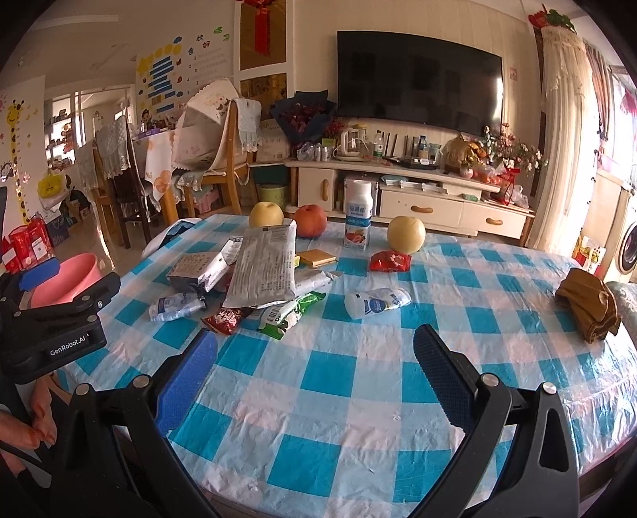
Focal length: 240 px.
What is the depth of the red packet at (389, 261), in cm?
44.5
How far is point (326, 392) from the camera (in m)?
0.231
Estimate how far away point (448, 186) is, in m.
1.343
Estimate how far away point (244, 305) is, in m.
0.293
